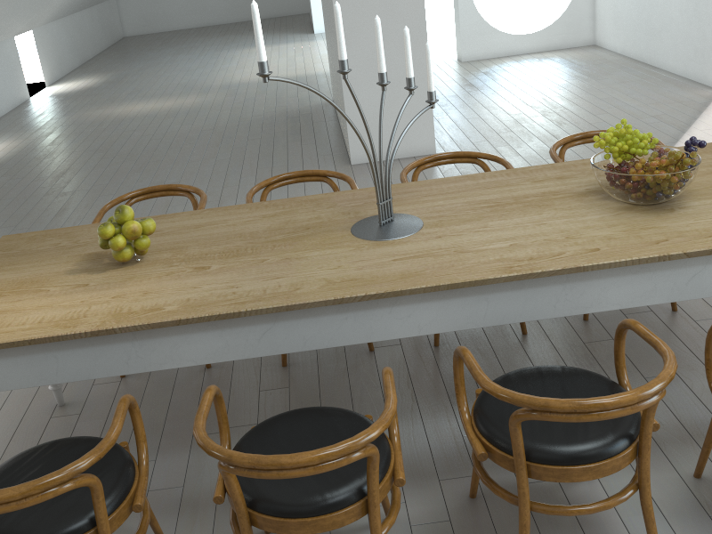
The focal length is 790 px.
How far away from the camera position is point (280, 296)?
2428mm

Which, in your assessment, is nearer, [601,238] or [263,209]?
[601,238]

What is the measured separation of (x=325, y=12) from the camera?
771cm

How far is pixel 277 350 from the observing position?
248 cm

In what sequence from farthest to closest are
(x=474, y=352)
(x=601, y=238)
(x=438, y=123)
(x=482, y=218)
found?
(x=438, y=123), (x=474, y=352), (x=482, y=218), (x=601, y=238)

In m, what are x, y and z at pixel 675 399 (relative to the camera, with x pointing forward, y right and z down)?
(3.09, 1.22, 0.50)

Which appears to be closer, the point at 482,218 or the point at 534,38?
the point at 482,218

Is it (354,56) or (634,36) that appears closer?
(354,56)

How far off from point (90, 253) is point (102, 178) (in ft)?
13.8

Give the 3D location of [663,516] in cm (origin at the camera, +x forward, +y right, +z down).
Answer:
(254, 96, 78)

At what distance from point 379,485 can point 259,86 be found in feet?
28.5

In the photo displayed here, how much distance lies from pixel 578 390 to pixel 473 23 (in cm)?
843

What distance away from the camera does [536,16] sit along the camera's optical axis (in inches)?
525

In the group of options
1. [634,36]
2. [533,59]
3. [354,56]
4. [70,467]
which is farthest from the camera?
[533,59]

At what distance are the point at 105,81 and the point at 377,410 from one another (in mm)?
10404

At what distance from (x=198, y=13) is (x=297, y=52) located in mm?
6590

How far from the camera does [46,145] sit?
8407 millimetres

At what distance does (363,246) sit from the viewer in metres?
2.73

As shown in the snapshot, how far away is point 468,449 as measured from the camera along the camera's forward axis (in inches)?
116

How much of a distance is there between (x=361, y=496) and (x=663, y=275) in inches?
46.1

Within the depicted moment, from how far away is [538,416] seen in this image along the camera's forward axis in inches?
76.5

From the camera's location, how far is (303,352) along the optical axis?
146 inches

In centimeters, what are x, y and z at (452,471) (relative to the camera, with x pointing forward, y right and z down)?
(284, 34, 72)
